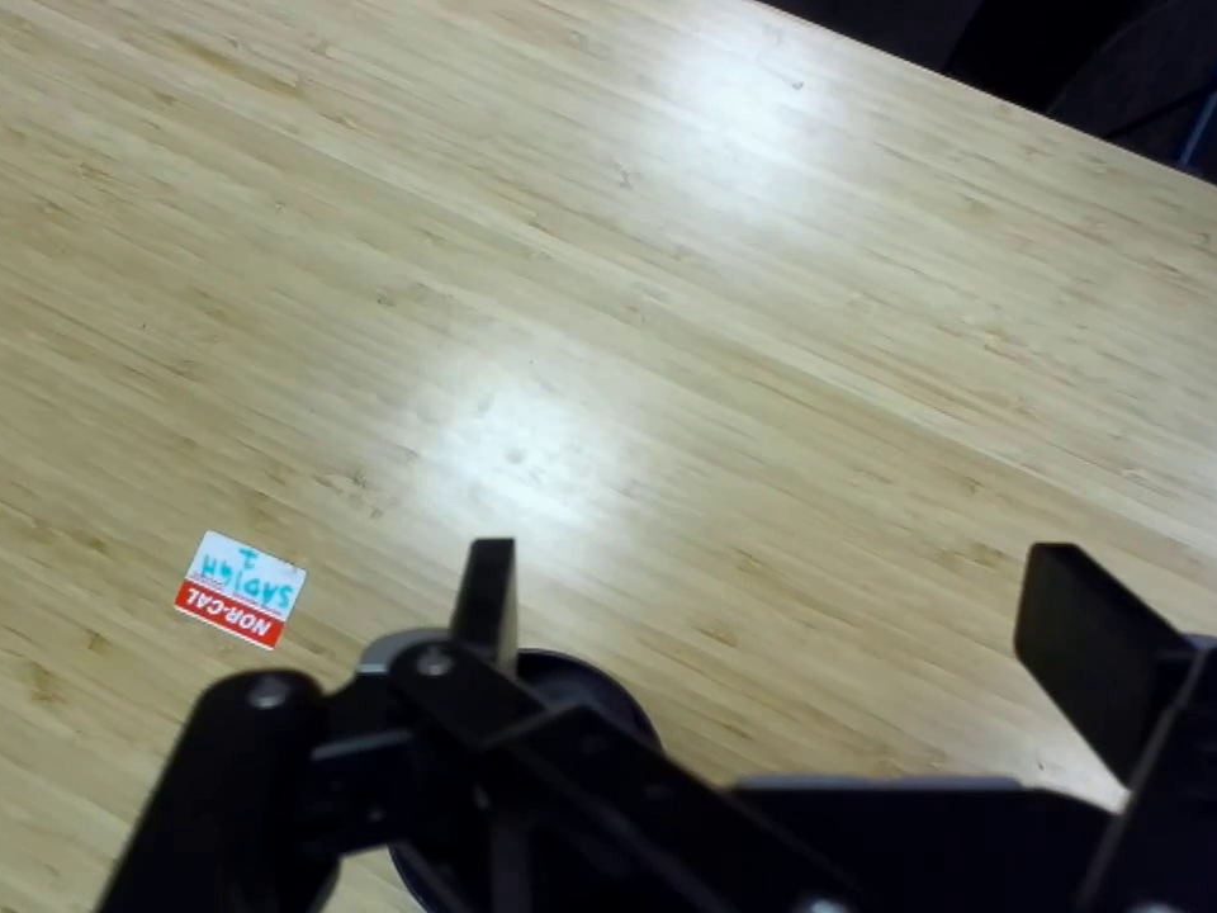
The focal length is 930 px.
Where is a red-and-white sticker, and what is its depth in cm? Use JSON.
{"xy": [241, 585], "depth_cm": 41.2}
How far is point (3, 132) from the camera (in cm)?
44.4
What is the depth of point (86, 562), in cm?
41.7
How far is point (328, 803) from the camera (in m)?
0.11
